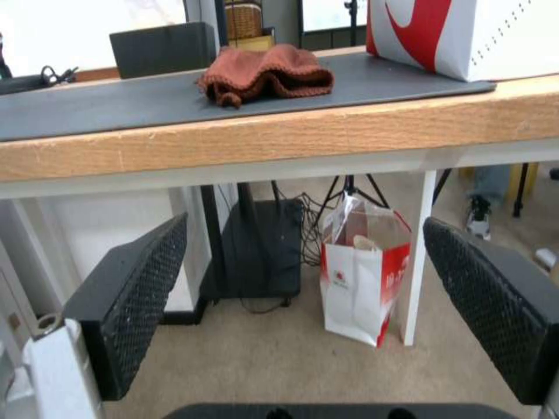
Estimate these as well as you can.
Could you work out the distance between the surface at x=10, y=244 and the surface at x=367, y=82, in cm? ~129.3cm
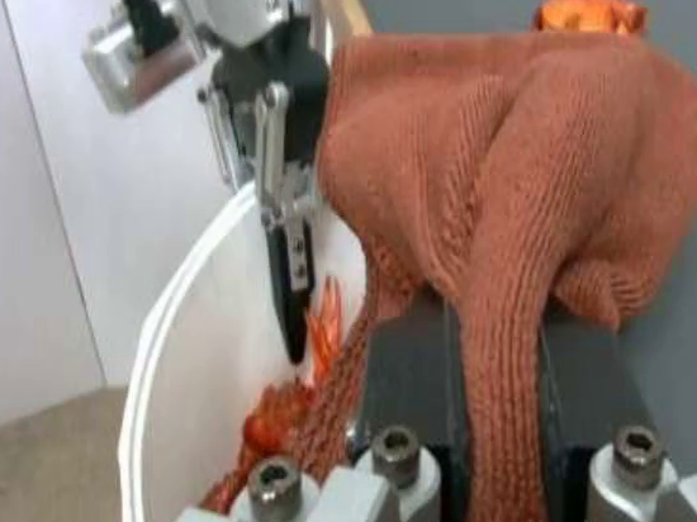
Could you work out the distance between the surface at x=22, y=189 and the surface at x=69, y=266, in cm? ~11.6cm
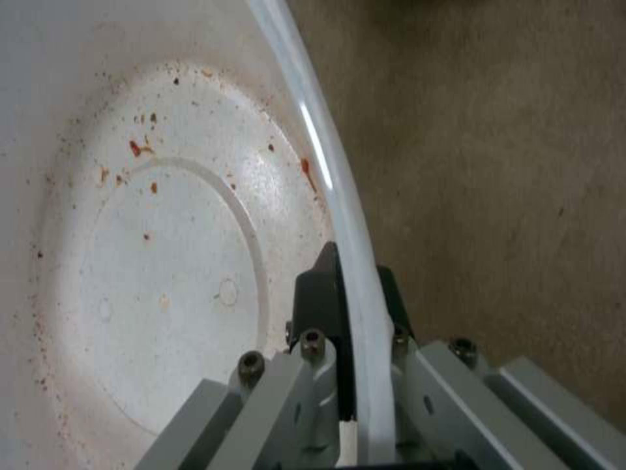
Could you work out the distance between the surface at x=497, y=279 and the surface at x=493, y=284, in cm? ~1.1cm
